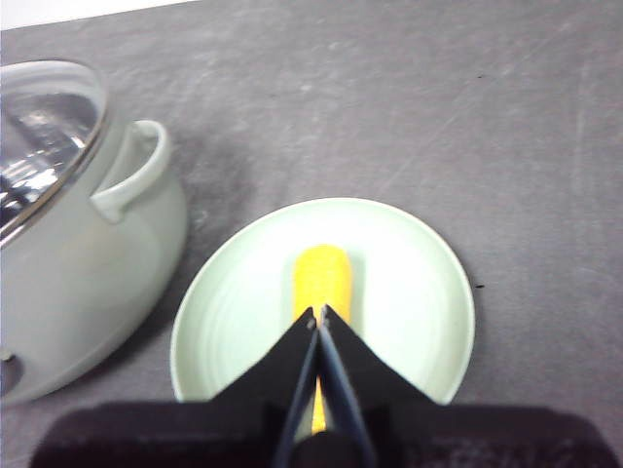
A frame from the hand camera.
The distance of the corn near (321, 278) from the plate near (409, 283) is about 2.6 inches.
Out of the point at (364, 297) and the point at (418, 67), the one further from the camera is the point at (418, 67).
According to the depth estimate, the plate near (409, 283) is 12.3 inches from the camera.
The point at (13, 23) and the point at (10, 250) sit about 33.8 inches from each other.
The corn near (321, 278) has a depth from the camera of 11.3 inches.
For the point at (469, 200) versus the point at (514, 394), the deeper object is the point at (469, 200).
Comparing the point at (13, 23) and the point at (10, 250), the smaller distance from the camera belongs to the point at (10, 250).
